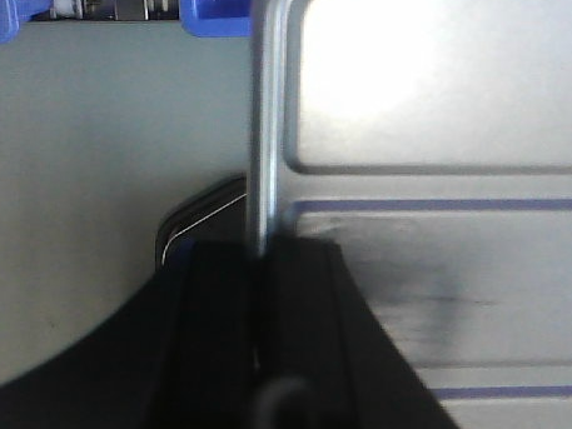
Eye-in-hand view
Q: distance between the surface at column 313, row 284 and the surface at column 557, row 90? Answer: ~62 mm
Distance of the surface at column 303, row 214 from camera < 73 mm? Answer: No
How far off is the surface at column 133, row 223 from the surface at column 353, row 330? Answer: ~942 mm
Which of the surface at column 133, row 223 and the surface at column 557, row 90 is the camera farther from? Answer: The surface at column 133, row 223
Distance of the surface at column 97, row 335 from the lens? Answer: ~81 mm
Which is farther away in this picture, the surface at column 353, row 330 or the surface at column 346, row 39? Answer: The surface at column 346, row 39
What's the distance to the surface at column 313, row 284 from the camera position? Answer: ~101 mm
